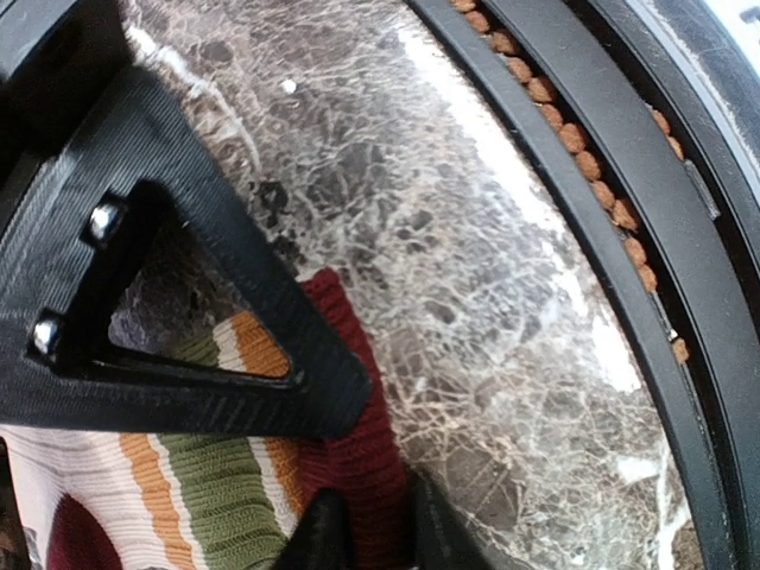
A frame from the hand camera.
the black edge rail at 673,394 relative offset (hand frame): right: 8cm / up: 3cm / forward: 0cm
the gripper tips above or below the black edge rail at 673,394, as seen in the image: below
